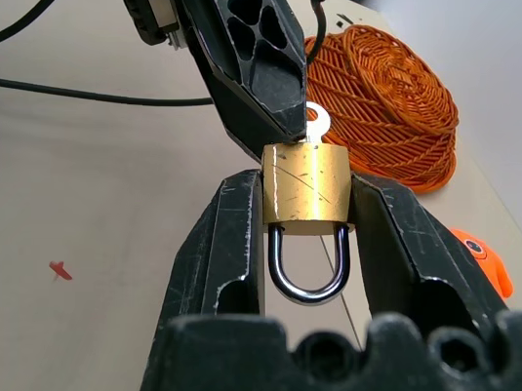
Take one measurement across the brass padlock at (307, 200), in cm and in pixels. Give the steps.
Actual span ≈ 4.3 cm
Endpoints: (306, 139), (309, 304)
Span in pixels = √((309 - 306)² + (304 - 139)²) = 165 px
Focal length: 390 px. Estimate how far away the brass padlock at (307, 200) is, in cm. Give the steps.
Depth = focal length × actual span / span in pixels = 390 × 4.3 / 165 = 10.2 cm
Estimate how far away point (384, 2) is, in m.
0.86
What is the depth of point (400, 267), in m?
0.07
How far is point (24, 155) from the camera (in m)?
0.26
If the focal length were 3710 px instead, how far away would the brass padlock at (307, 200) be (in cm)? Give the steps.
Depth = focal length × actual span / span in pixels = 3710 × 4.3 / 165 = 96.7 cm
